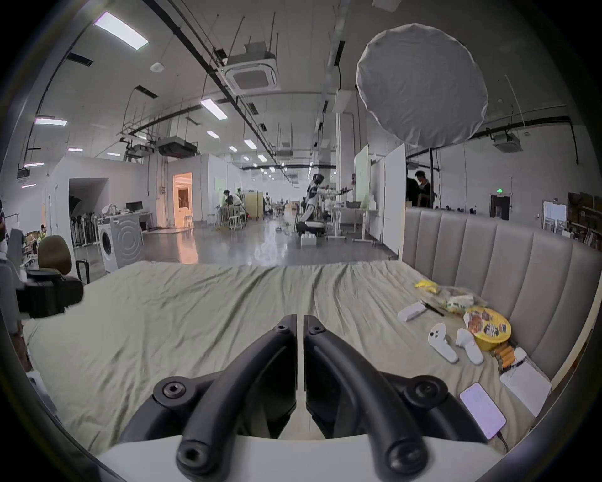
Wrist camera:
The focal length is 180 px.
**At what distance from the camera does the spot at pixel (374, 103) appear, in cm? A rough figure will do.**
Its depth is about 84 centimeters.

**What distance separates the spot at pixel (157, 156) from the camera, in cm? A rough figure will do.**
523 centimeters.

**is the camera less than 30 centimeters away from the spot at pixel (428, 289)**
no

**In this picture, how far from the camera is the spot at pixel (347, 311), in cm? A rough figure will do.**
The depth is 58 centimeters.

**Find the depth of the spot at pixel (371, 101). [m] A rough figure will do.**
The depth is 0.84 meters.

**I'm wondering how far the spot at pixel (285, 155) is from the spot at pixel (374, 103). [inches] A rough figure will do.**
I get 278 inches.

